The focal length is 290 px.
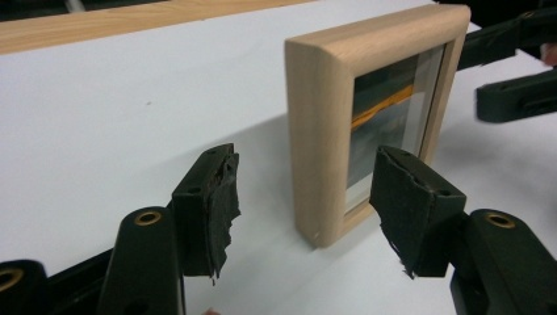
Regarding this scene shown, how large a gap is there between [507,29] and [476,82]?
0.619 feet

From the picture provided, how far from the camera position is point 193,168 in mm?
86

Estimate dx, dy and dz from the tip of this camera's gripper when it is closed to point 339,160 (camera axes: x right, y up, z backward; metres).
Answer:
(0.021, 0.006, -0.029)

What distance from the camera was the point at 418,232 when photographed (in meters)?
0.076

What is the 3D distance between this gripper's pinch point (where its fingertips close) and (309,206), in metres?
0.057

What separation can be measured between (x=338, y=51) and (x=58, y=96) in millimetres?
235

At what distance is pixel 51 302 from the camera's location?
5.8cm

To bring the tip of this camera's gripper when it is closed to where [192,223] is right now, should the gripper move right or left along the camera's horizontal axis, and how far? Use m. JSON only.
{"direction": "left", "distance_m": 0.032}

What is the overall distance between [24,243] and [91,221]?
0.034 metres

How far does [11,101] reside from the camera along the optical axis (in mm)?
222

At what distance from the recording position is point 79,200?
18.2 centimetres

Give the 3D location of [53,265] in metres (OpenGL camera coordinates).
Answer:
(-0.125, -0.060, -0.157)

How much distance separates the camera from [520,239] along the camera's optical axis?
2.38 inches

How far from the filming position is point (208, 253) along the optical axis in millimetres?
76

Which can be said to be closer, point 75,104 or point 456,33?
point 456,33

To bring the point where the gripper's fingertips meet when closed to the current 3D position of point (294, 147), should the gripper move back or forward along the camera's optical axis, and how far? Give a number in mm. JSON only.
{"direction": "forward", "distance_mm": 39}

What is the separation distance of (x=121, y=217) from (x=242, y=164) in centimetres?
8.8

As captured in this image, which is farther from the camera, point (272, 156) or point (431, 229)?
point (272, 156)

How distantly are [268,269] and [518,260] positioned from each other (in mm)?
138

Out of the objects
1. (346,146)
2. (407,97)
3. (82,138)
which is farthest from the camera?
(82,138)

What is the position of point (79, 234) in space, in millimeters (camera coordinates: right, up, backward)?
(-119, -46, -169)

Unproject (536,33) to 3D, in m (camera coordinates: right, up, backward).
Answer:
(0.168, 0.081, -0.185)

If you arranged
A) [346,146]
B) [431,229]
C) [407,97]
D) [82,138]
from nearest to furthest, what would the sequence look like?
[431,229] < [346,146] < [407,97] < [82,138]

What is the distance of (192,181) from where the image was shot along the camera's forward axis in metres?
0.077

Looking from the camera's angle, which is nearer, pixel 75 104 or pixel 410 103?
pixel 410 103

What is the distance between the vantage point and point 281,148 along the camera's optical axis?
0.235 meters

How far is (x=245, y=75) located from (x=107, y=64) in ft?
0.422
